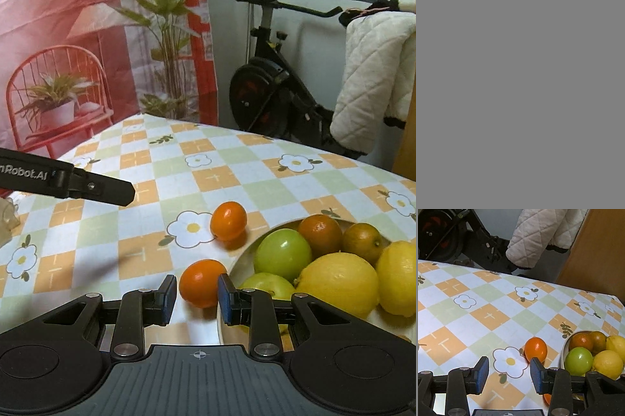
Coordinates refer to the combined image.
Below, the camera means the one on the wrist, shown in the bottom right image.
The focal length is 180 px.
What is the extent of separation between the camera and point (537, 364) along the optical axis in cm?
12.6

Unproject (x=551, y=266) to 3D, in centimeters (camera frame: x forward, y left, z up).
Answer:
(122.4, -21.3, 33.2)

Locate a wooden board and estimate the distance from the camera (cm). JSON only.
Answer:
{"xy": [618, 231], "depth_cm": 53.2}

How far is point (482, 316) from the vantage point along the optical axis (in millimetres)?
313

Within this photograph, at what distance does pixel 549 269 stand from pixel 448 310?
3.461 ft

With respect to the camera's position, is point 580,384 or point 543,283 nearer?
point 580,384

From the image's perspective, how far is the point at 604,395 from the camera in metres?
0.07

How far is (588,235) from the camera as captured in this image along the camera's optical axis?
58.3 cm

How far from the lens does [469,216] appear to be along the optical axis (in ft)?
3.12

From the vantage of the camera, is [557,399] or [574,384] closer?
[557,399]

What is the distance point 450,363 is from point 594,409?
0.21 metres

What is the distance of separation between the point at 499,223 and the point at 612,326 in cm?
112.0

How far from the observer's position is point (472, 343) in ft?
0.86

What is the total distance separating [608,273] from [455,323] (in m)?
0.61

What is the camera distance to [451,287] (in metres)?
0.35

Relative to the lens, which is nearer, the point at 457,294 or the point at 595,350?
the point at 595,350

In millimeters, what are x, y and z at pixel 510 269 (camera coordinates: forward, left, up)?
(1100, 72, 273)

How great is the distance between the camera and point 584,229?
1.891 ft
